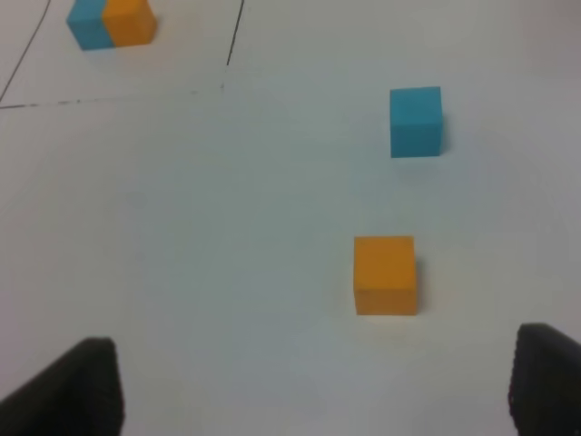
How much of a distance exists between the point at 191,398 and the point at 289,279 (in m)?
0.10

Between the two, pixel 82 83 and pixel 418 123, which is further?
pixel 82 83

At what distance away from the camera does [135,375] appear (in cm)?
37.0

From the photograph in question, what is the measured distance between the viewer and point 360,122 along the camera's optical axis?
492 millimetres

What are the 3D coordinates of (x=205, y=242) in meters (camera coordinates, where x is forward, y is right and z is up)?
(0.430, -0.068, -0.019)

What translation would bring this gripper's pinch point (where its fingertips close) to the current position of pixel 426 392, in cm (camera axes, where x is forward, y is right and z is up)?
(22.2, 8.0, -7.7)

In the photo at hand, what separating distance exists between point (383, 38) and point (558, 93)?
174mm

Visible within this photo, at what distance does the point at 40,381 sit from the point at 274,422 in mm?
265

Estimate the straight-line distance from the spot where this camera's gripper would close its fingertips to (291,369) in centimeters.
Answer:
25.0

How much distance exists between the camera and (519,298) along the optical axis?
373 millimetres

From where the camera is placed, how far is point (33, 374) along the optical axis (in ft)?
1.24

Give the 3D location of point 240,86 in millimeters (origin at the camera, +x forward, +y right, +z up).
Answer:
(541, -51, 129)

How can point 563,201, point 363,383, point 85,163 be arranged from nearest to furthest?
point 363,383
point 563,201
point 85,163

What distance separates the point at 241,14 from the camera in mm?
616

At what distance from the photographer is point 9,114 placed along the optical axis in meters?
0.55

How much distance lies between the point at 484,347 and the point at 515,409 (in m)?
0.25

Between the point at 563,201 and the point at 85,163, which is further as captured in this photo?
the point at 85,163

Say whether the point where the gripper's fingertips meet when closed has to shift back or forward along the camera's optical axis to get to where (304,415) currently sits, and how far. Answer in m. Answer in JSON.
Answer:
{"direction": "forward", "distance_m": 0.221}

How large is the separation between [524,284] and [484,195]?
0.08m

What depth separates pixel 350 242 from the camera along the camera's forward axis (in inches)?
16.36

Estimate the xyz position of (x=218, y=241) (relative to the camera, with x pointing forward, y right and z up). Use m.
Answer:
(0.430, -0.058, -0.017)

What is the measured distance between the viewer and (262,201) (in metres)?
0.45

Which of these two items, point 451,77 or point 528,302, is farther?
point 451,77

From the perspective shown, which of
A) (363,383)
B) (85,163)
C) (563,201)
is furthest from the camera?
(85,163)

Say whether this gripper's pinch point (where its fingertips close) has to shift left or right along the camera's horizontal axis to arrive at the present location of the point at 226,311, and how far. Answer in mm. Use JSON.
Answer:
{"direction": "left", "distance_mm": 49}

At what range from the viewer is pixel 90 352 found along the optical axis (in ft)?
0.35

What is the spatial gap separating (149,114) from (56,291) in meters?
0.19
